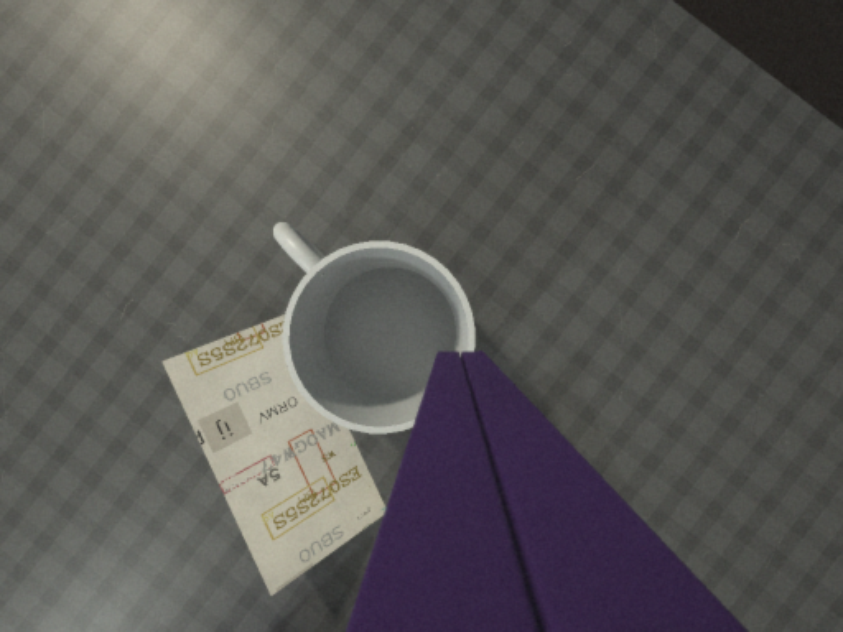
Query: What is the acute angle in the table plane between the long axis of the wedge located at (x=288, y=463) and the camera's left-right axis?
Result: 65 deg.
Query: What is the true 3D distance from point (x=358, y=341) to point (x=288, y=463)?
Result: 8.1 centimetres.
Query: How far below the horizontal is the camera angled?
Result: 89 deg.
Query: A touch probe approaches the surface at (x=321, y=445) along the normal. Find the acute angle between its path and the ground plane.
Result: 57 deg.
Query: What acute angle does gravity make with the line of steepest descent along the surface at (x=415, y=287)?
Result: 90 deg.
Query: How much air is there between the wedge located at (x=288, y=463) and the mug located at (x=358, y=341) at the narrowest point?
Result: 0.5 centimetres.
